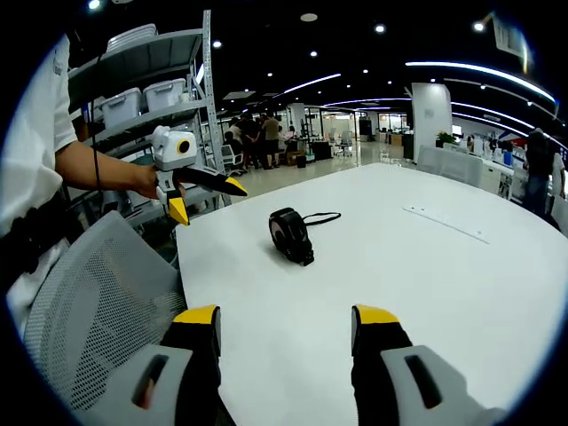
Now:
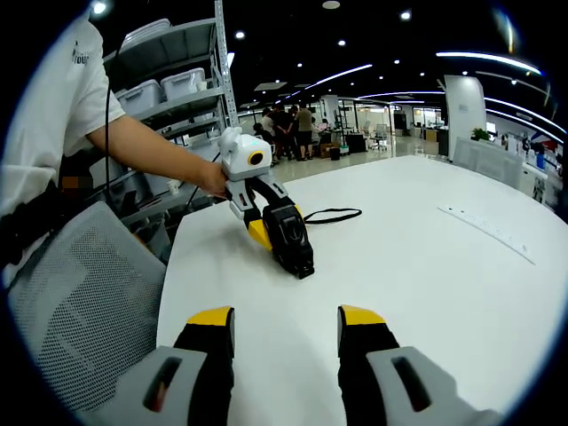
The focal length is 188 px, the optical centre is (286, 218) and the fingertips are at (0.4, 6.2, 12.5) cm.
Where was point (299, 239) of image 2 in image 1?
[302, 236]
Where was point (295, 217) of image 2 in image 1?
[298, 219]
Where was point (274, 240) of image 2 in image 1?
[283, 238]
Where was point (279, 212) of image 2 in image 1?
[287, 216]
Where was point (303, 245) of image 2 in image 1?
[304, 241]
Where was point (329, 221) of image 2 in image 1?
[316, 224]
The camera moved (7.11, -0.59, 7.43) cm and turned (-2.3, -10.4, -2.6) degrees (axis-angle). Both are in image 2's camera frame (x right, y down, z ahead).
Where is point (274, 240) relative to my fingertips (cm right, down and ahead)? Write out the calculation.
In image 1: (283, 238)
Lens distortion: small
Without the rotation = (283, 238) rotated by (2.3, 10.4, 2.6) degrees = (317, 231)
Disparity in x = 317 − 274 = 43 px
Pixels from centre = 317 − 286 = 31 px
Depth = (focal length × move right − pixels from centre × move ahead) ÷ disparity = (188 × 7.11 − 31 × 7.43) ÷ 43 = (1336.68 − 230.33) ÷ 43 = 1106.35 ÷ 43 = 25.7 cm
Right of the camera = (x − centre x) × depth ÷ focal length = (274 − 286) × 25.7 ÷ 188 = -1.6 cm
Down from the camera = (y − centre y) × depth ÷ focal length = (240 − 218) × 25.7 ÷ 188 = 3.0 cm
From the fingertips = (right, down, depth) − fingertips = (-1.6, 3.0, 25.7) − (0.4, 6.2, 12.5) = (-2.0, -3.2, 13.2) cm
Between the fingers? no
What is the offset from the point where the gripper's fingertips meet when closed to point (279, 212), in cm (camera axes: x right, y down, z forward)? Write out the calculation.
In image 1: (287, 216)
Lens distortion: small
Without the rotation = (287, 216) rotated by (2.3, 10.4, 2.6) degrees = (322, 209)
Disparity in x = 322 − 279 = 43 px
Pixels from centre = 322 − 286 = 36 px
Depth = (focal length × move right − pixels from centre × move ahead) ÷ disparity = (188 × 7.11 − 36 × 7.43) ÷ 43 = (1336.68 − 267.48) ÷ 43 = 1069.2 ÷ 43 = 24.9 cm
Right of the camera = (x − centre x) × depth ÷ focal length = (279 − 286) × 24.9 ÷ 188 = -0.9 cm
Down from the camera = (y − centre y) × depth ÷ focal length = (212 − 218) × 24.9 ÷ 188 = -0.8 cm
From the fingertips = (right, down, depth) − fingertips = (-0.9, -0.8, 24.9) − (0.4, 6.2, 12.5) = (-1.3, -7.0, 12.4) cm
Between the fingers? no
